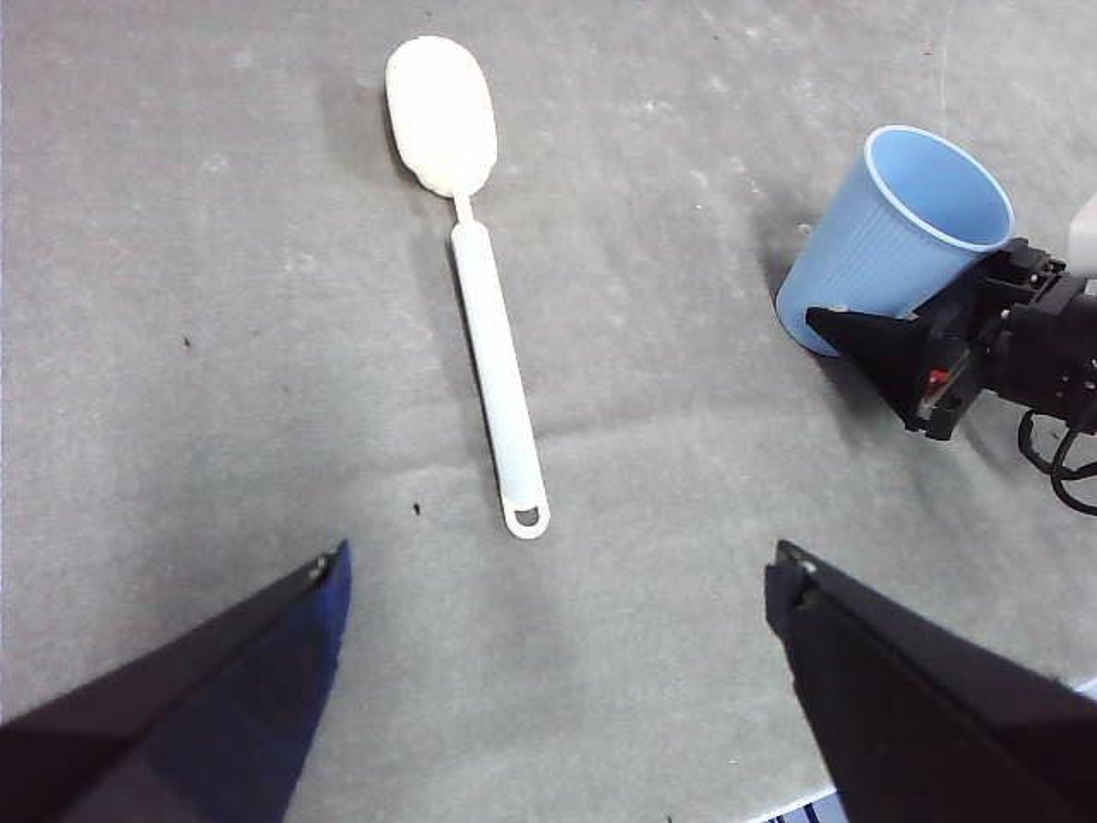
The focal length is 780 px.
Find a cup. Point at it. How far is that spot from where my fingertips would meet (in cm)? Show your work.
Where the fingertips would meet: pixel (560, 569), depth ≈ 13.3 cm
Cup: pixel (851, 261), depth ≈ 40.1 cm
Forward = object depth − fingertip depth = 40.1 − 13.3 = 26.8 cm
Right of the fingertips ≈ 14.9 cm
Down from the fingertips ≈ -10.4 cm
Total distance = √(forward² + right² + down²) = √(26.8² + 14.9² + (-10.4)²) = 32.4 cm
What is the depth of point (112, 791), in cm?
7.2
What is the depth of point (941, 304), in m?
0.382
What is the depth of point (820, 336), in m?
0.437
